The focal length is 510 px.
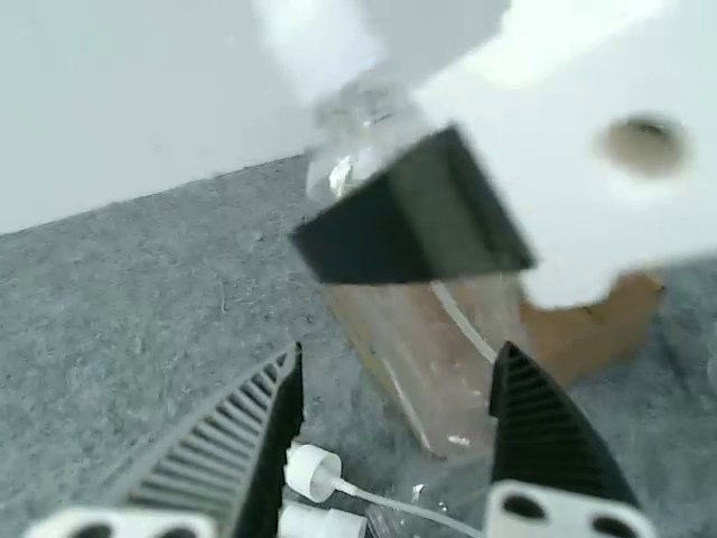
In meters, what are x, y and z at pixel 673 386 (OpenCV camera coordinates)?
(0.175, 0.065, 0.276)

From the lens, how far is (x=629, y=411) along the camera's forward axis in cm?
26.5

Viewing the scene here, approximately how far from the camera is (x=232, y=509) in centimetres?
7.5

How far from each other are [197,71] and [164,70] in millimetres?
27

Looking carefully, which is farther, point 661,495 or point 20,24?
point 20,24

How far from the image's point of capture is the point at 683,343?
29.3 cm

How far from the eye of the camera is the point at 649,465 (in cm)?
25.0

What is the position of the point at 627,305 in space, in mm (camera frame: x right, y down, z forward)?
(153, 22, 282)

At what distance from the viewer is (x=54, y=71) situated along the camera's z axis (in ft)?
1.28

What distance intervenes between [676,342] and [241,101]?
38.2cm

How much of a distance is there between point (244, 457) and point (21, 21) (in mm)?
420

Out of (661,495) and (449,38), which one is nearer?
(661,495)

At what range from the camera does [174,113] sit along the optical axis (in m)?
0.44

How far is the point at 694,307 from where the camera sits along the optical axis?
0.31m

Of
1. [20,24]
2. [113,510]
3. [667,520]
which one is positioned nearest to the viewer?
[113,510]

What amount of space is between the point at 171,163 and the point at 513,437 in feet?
1.46

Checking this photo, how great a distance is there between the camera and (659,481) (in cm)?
24.5

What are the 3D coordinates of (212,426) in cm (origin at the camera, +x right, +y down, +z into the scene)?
(-2.5, 2.9, 9.3)

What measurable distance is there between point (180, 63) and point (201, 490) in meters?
0.41

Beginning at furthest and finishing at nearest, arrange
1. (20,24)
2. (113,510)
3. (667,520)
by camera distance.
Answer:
(20,24), (667,520), (113,510)

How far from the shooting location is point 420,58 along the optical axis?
510 millimetres

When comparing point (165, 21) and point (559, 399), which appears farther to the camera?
point (165, 21)

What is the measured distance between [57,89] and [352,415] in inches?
13.44
